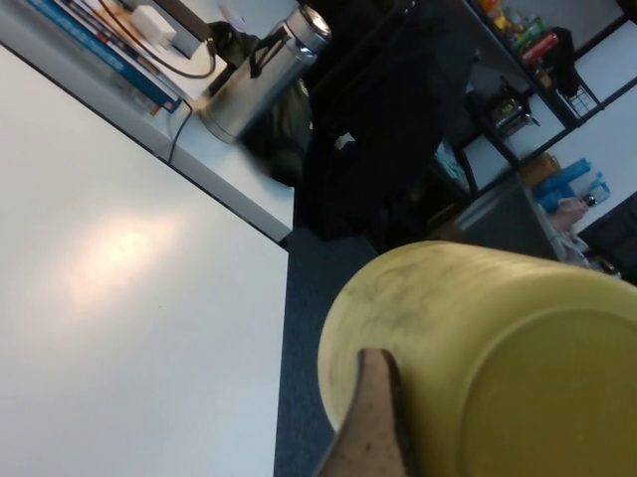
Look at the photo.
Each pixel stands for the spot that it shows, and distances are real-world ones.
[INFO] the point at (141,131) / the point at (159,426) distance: 18.7 inches.
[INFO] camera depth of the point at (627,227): 131.2 inches.
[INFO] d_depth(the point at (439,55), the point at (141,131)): 39.7 inches.
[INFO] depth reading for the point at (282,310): 33.4 inches.
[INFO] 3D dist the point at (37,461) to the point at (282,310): 16.4 inches.
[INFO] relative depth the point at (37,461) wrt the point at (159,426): -3.9 inches.
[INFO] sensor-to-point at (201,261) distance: 30.8 inches.
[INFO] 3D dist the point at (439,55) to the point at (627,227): 79.5 inches.
